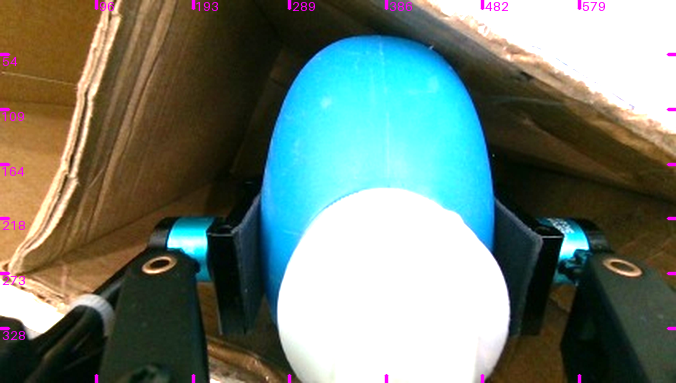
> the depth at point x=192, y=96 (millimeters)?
Approx. 125 mm.
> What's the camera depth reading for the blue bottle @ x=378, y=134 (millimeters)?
Approx. 75 mm.
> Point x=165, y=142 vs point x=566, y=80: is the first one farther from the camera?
Yes.
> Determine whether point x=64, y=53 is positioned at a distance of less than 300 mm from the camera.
Yes.
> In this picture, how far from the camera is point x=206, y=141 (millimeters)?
Approx. 165 mm.
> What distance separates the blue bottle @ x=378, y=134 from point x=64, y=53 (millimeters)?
Approx. 203 mm.
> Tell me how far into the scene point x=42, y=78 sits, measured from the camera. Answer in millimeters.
Approx. 182 mm.
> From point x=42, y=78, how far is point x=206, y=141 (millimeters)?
Approx. 102 mm.
